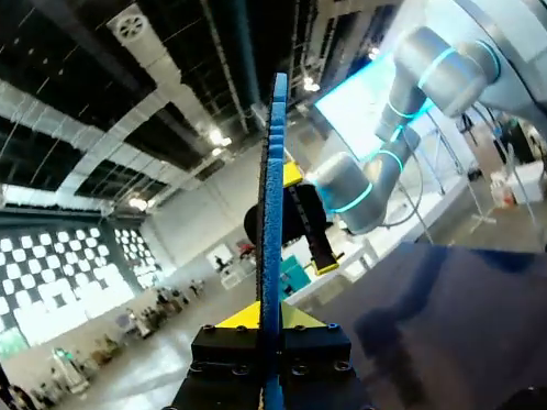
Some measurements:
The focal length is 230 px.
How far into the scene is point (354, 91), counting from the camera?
I'd estimate 1.78 metres.
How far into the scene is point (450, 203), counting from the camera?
I'd estimate 2.45 metres.
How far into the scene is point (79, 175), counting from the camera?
I'd estimate 4.53 metres.
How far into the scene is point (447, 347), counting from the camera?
I'd estimate 0.30 metres.
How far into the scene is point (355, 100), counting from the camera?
I'd estimate 1.80 metres.
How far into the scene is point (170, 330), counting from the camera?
I'd estimate 5.93 metres.
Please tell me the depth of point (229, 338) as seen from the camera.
Looks like 0.08 metres.
